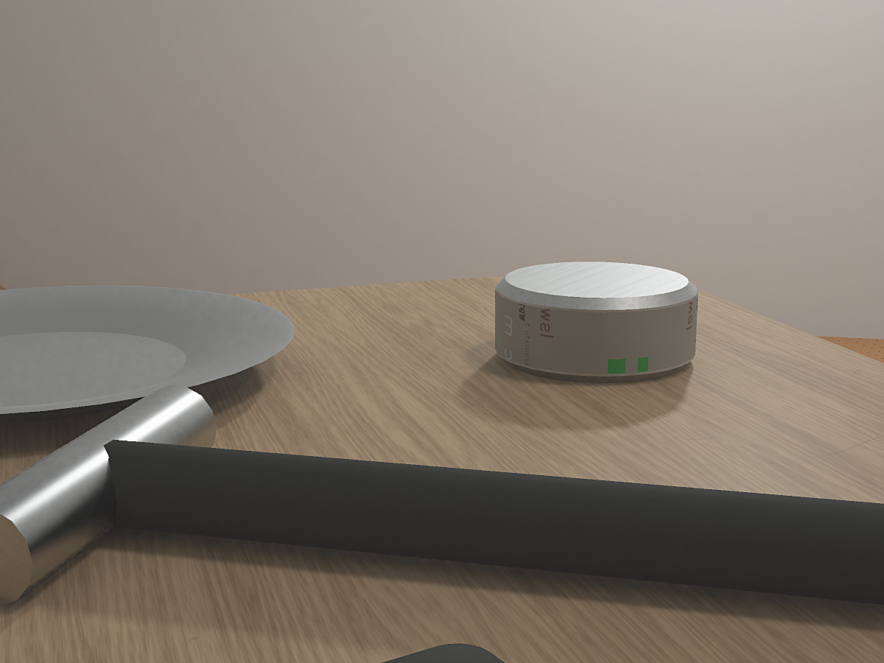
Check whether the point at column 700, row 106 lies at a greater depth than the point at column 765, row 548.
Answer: Yep.
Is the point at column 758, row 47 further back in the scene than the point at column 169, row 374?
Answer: Yep.
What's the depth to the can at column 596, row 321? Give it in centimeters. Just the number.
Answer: 50.8
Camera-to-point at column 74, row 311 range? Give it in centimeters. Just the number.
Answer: 60.2
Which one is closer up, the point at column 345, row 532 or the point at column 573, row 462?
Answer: point at column 345, row 532
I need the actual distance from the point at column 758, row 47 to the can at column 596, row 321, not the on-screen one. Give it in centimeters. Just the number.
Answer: 300.3
